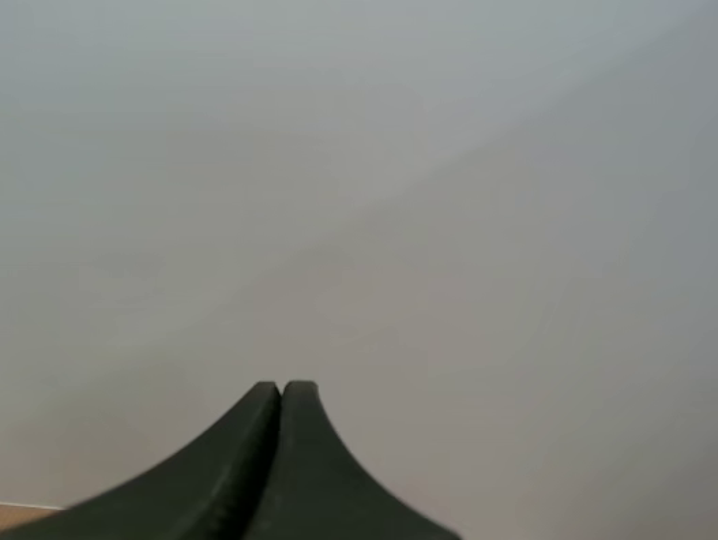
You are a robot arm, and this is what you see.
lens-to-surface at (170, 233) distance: 13 inches
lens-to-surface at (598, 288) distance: 13 inches
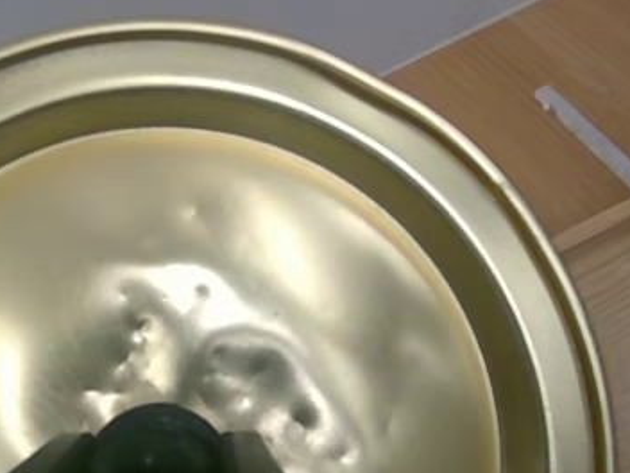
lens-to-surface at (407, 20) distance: 16 inches
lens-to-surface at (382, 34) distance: 16 inches
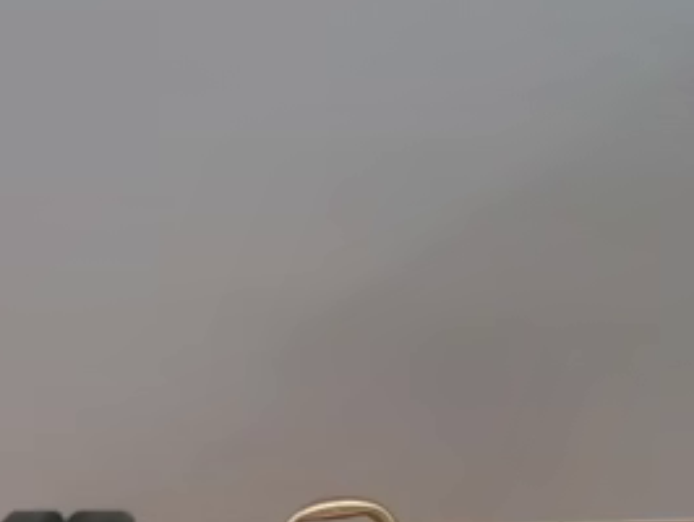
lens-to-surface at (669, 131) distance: 19 inches
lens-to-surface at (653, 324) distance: 21 inches
